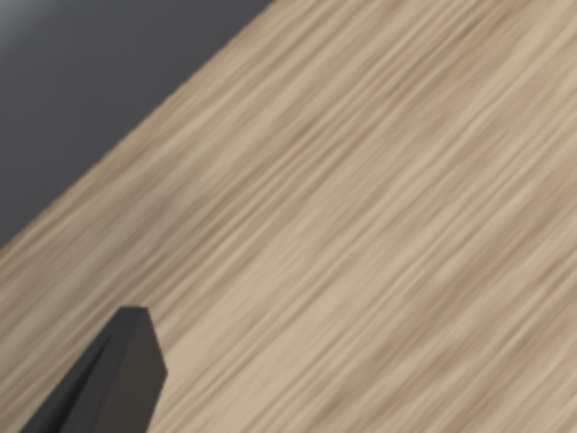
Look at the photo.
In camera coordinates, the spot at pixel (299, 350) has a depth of 23 centimetres.
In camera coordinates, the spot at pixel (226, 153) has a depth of 25 centimetres.
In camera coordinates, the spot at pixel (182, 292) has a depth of 25 centimetres.
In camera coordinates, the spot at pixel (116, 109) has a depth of 82 centimetres.
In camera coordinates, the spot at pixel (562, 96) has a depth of 23 centimetres.
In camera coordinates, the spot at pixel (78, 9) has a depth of 69 centimetres.
